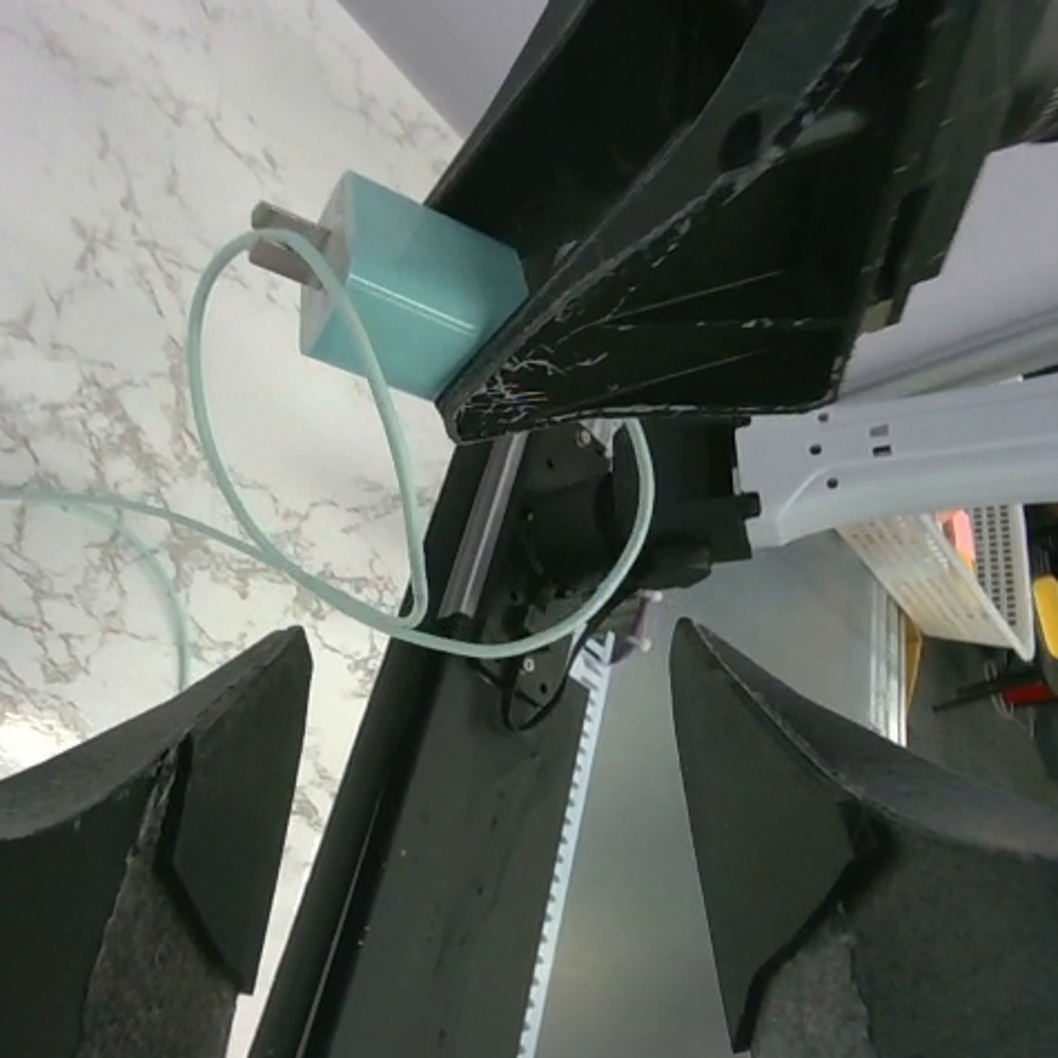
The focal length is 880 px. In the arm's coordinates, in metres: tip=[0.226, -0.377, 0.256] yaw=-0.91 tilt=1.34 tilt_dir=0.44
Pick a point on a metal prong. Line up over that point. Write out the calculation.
Metal prong: at (268, 217)
Spot straight below the gripper: (39, 772)
Gap right in the image ≈ -0.037 m (measured parallel to the ground, though from here the point appears right of the landing spot)
Gap up in the image ≈ 0.087 m
Image right, in the arm's axes = (cos(yaw), sin(yaw)) = (cos(-0.91), sin(-0.91)) = (0.614, -0.790)
Image up, in the arm's axes = (-sin(yaw), cos(yaw)) = (0.790, 0.614)
Move = gap right × image right + gap up × image up = -0.037 × (0.614, -0.790) + 0.087 × (0.790, 0.614) = (0.046, 0.083) m
Goal = tip + move = (0.226, -0.377) + (0.046, 0.083) = (0.272, -0.294) m
Distance to move = √(0.046² + 0.083²) = 0.095 m
Already lined up (within 0.02 m)? 0.095 ≥ 0.02, so no
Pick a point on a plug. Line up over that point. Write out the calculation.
Plug: at (430, 283)
Spot straight below the gripper: (39, 772)
Gap right in the image ≈ -0.013 m (measured parallel to the ground, though from here the point appears right of the landing spot)
Gap up in the image ≈ 0.070 m
Image right, in the arm's axes = (cos(yaw), sin(yaw)) = (cos(-0.91), sin(-0.91)) = (0.614, -0.790)
Image up, in the arm's axes = (-sin(yaw), cos(yaw)) = (0.790, 0.614)
Move = gap right × image right + gap up × image up = -0.013 × (0.614, -0.790) + 0.070 × (0.790, 0.614) = (0.047, 0.053) m
Goal = tip + move = (0.226, -0.377) + (0.047, 0.053) = (0.273, -0.324) m
Distance to move = √(0.047² + 0.053²) = 0.071 m
Already lined up (within 0.02 m)? 0.071 ≥ 0.02, so no
